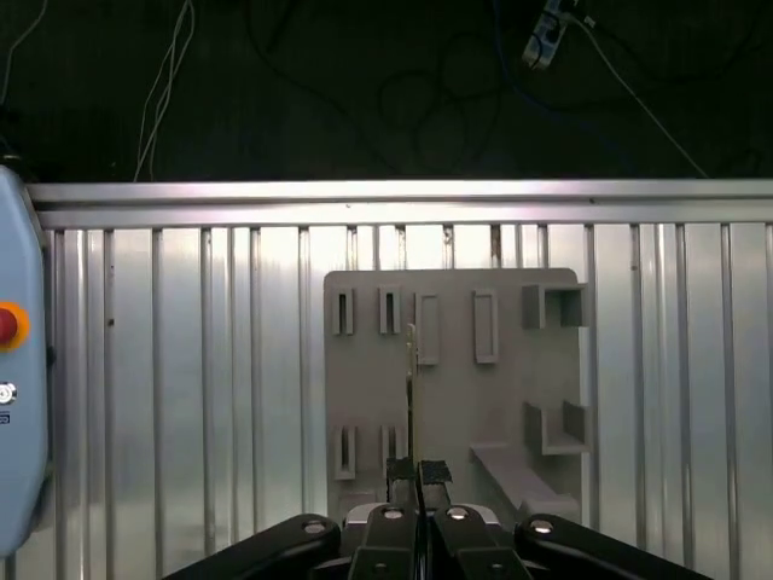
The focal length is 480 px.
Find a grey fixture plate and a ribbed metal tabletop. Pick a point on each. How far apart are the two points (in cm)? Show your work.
Grey fixture plate: pixel (470, 423), depth ≈ 38.7 cm
Ribbed metal tabletop: pixel (181, 364), depth ≈ 38.8 cm
Difference across the image ≈ 23.9 cm
Depth difference = 38.8 - 38.7 = 0.1 cm
Total distance = √(difference across the image² + depth difference²) = √(23.9² + 0.1²) = 23.9 cm
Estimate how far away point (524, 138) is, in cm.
123.7
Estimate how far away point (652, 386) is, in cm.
40.0
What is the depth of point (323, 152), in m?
1.222
